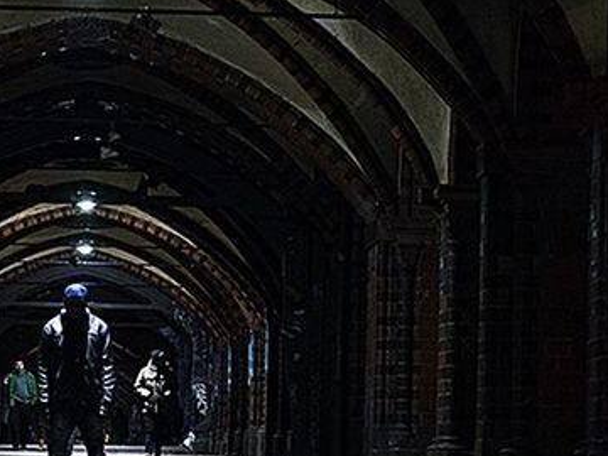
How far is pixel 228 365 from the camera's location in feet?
175

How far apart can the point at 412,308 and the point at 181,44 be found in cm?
398

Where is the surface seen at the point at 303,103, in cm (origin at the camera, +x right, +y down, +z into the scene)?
(-1, -138, 2555)

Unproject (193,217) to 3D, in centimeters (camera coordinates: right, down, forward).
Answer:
(-202, -20, 4160)

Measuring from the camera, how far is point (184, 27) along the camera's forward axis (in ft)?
81.7

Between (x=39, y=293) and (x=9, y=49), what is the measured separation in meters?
37.8

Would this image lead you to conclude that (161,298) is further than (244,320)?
Yes

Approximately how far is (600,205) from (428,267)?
31.9ft

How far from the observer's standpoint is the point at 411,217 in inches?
961

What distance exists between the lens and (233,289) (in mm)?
46374

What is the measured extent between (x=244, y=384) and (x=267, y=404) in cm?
1041

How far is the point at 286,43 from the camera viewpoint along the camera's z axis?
76.7 feet

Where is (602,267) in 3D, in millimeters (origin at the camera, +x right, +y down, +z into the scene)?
(1900, 256, 14777)

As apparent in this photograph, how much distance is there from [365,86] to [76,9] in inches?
147

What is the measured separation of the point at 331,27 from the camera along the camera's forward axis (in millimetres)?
22361

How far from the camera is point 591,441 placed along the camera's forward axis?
48.8 feet

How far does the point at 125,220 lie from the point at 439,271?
2275 centimetres

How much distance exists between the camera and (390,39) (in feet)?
64.0

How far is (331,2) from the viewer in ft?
65.0
